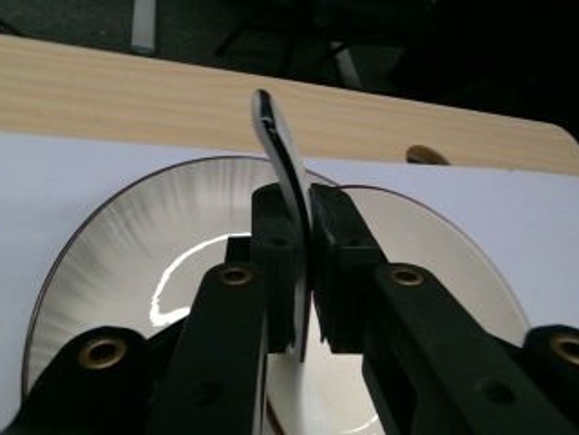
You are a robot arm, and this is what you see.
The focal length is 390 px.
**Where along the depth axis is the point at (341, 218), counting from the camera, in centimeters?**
9.3

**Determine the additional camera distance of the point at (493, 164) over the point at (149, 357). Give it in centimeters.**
32.3

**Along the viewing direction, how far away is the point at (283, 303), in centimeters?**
8.5

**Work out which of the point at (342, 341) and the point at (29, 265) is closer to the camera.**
point at (342, 341)

